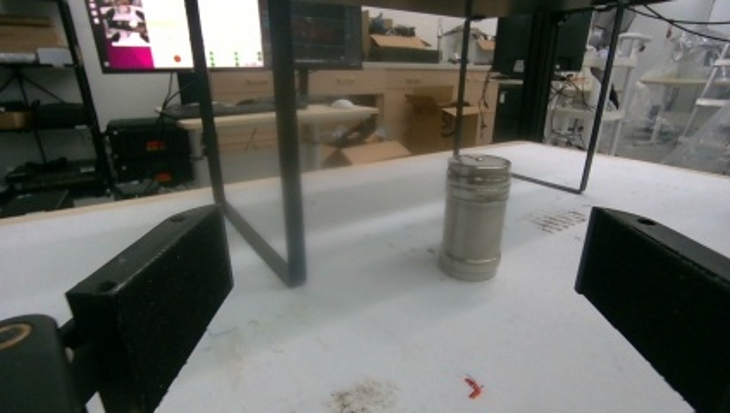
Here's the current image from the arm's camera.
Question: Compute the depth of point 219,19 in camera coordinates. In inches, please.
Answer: 58.5 inches

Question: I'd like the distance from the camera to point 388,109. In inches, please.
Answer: 117.0 inches

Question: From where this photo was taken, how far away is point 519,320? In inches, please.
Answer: 8.5 inches

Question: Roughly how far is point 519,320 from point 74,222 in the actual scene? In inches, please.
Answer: 14.8 inches

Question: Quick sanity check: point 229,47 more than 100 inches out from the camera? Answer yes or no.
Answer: No

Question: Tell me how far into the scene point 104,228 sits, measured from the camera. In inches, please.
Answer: 13.0 inches

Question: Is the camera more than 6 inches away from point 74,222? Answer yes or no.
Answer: Yes

